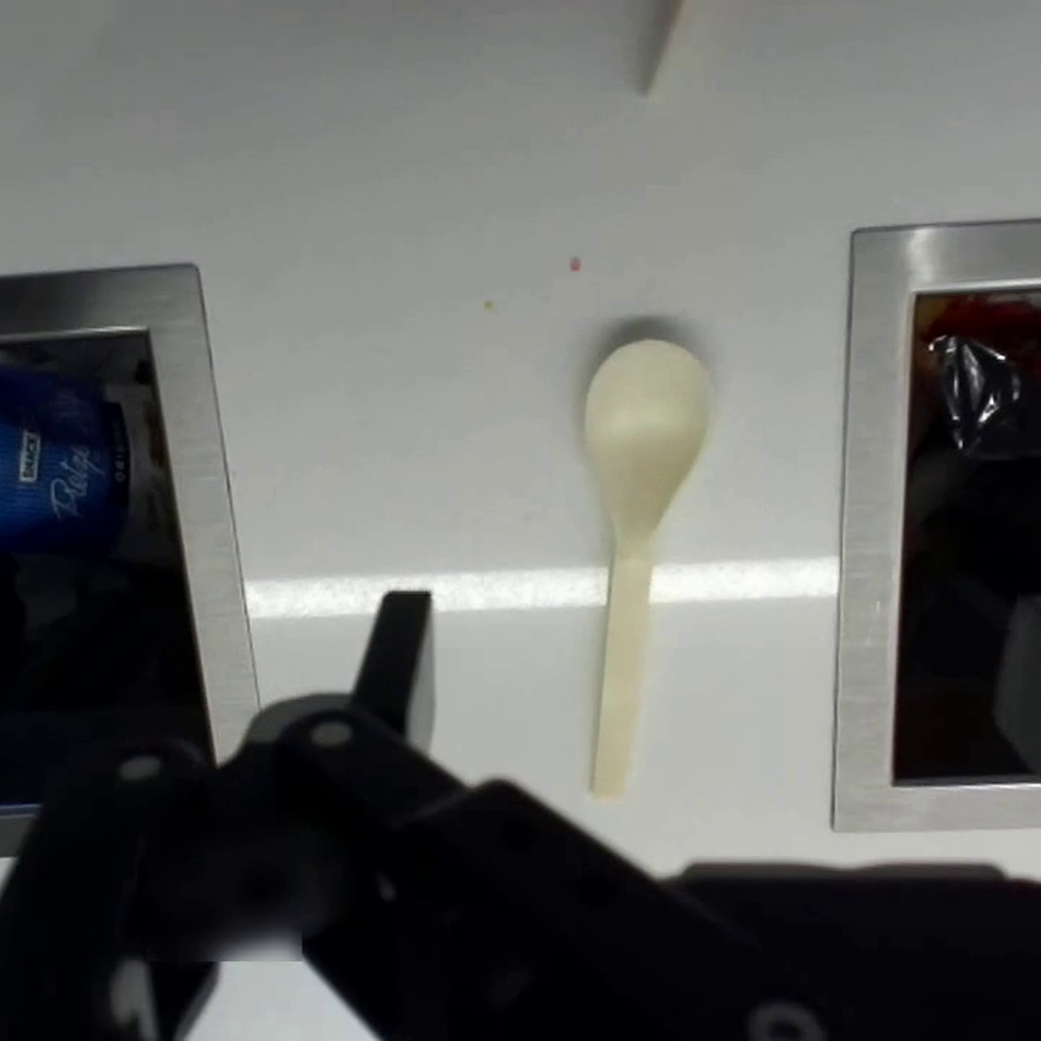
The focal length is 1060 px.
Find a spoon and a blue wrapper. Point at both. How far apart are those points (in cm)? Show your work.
Spoon: pixel (652, 388), depth ≈ 30.2 cm
Blue wrapper: pixel (41, 431), depth ≈ 53.4 cm
Gap across the image ≈ 27.8 cm
Depth gap = 53.4 - 30.2 = 23.2 cm
Straight-line distance = √(gap across the image² + depth gap²) = √(27.8² + 23.2²) = 36.2 cm
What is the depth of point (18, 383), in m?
0.534
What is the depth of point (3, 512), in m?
0.532
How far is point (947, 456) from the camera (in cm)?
61.5
